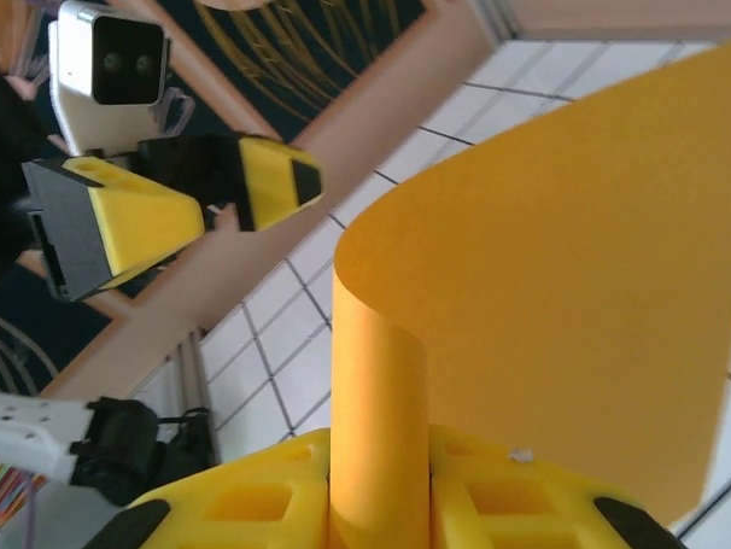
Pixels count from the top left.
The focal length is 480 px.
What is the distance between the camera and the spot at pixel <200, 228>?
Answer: That's 19.4 centimetres.
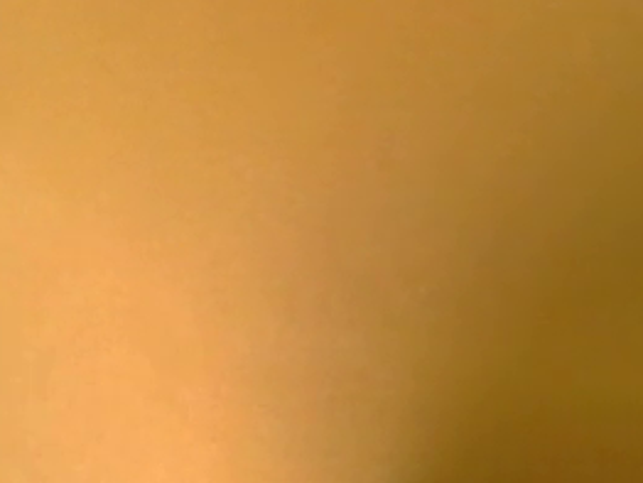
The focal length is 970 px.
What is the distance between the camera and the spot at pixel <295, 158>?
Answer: That's 9.0 centimetres.
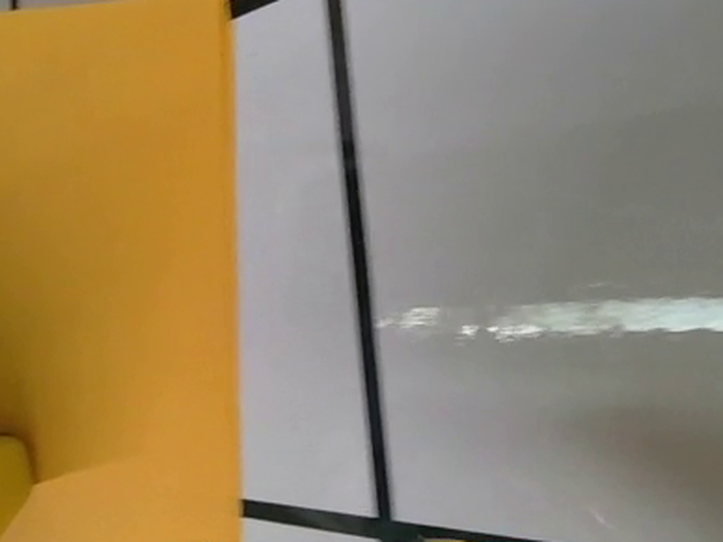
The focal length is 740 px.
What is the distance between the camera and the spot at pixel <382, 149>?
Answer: That's 12.7 centimetres.
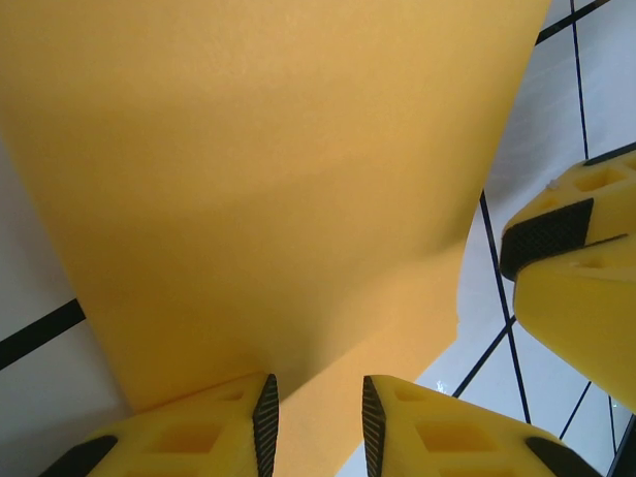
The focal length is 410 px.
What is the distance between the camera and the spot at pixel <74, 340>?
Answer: That's 6.9 centimetres.
